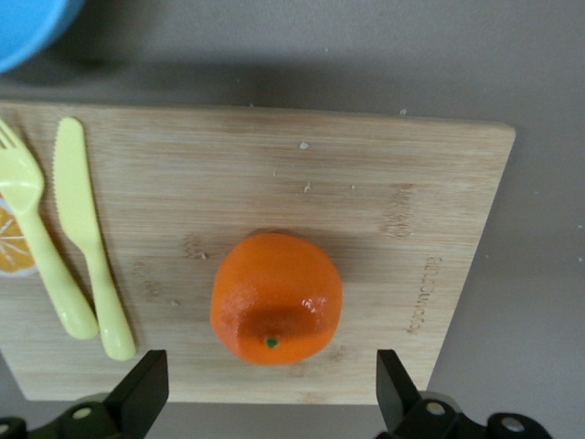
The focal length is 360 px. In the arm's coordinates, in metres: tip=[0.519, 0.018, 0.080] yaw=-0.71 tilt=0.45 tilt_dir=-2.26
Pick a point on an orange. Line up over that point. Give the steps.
Orange: pixel (275, 313)
Where the gripper would land: (274, 329)
Offset right in the picture ≈ 0.001 m
Offset up in the picture ≈ 0.008 m
Picture right, in the arm's axes = (cos(yaw), sin(yaw)) = (cos(-0.71), sin(-0.71)) = (0.758, -0.652)
Picture up, in the arm's axes = (-sin(yaw), cos(yaw)) = (0.652, 0.758)
Move = offset right × picture right + offset up × picture up = 0.001 × (0.758, -0.652) + 0.008 × (0.652, 0.758) = (0.006, 0.005) m
Target = tip + move = (0.519, 0.018) + (0.006, 0.005) = (0.525, 0.023) m
Distance to move = √(0.006² + 0.005²) = 0.008 m
Lined up already (within 0.02 m)? 0.008 < 0.02, so yes
